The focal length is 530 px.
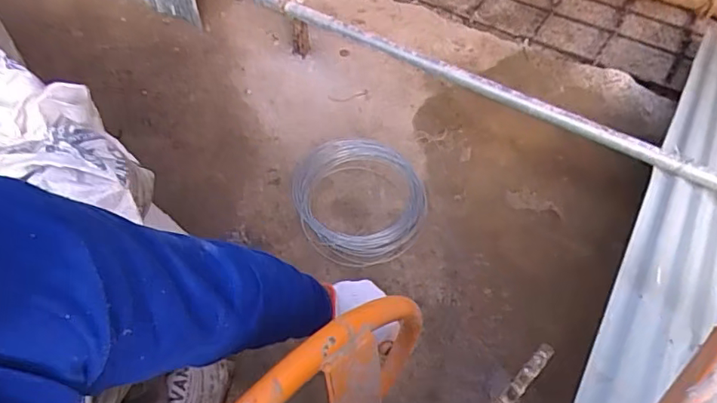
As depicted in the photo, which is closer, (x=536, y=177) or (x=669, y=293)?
(x=669, y=293)

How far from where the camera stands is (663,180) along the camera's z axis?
56.54 inches

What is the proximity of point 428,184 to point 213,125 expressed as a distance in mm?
819

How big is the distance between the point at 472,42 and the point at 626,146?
2.826 feet

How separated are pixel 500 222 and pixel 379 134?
516 mm

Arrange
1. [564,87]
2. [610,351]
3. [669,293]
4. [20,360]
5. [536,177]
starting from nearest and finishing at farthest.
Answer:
[20,360]
[610,351]
[669,293]
[536,177]
[564,87]

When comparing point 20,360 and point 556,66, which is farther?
point 556,66

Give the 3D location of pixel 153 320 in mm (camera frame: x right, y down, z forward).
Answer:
(-127, 74, 327)

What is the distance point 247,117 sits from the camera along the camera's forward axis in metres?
1.95

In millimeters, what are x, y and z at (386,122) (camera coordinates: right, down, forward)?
(102, -285, 1913)

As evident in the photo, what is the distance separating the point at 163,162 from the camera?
1.82 metres

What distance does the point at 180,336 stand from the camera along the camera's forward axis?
0.35 meters

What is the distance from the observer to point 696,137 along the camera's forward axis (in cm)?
164.8

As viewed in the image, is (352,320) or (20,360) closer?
(20,360)

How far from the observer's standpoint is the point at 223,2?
2224 mm

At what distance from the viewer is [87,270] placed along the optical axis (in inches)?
9.68

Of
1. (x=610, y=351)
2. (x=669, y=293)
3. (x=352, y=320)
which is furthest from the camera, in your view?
(x=669, y=293)

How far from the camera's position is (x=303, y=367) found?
1.373ft

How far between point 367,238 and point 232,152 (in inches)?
24.40

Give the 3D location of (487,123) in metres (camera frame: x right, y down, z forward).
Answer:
(0.459, -0.277, 1.878)

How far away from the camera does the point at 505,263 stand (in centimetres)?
163.1

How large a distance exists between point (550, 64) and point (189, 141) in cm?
139.8

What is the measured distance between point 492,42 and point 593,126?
29.22 inches
